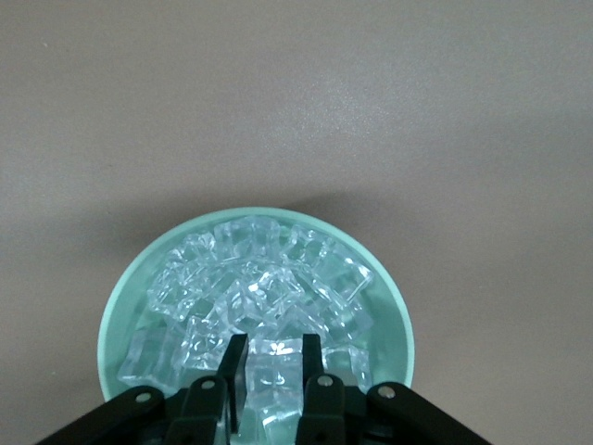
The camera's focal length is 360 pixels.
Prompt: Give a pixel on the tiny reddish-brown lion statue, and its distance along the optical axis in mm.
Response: not in the image

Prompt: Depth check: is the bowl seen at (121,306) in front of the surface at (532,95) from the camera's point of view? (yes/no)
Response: yes

